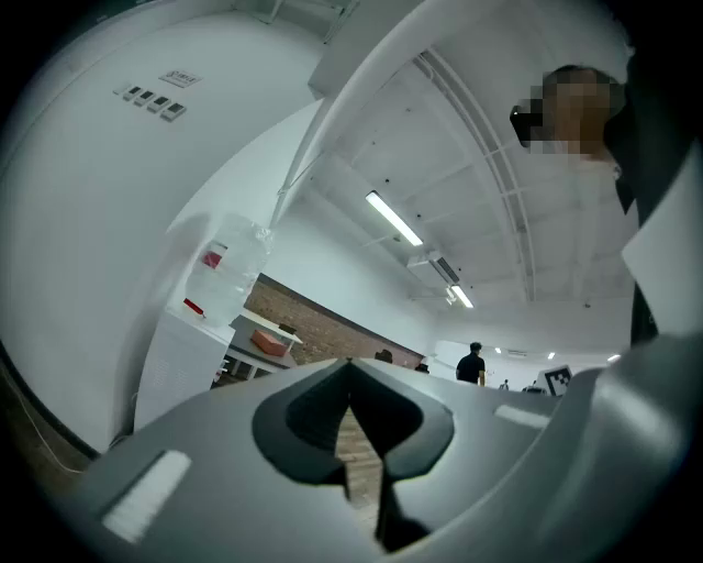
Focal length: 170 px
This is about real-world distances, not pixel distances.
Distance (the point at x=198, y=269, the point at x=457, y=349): 643 cm.
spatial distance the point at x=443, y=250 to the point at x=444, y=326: 289 cm.
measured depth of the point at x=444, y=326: 473 cm.
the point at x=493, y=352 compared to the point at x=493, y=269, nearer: The point at x=493, y=269.
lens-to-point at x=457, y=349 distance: 470 cm.
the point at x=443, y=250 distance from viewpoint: 308 cm.
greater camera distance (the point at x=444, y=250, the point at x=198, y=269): The point at x=444, y=250.
